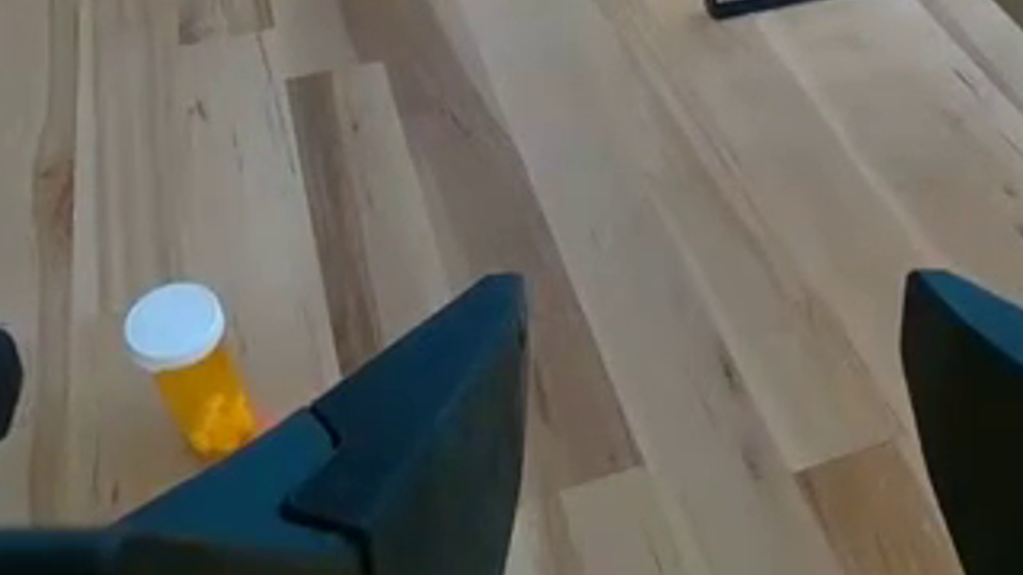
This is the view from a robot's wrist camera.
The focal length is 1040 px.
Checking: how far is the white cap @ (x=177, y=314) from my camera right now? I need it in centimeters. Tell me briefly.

It's about 29.7 cm away.

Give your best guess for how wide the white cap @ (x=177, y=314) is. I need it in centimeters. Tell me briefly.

That'd be about 2.7 cm.

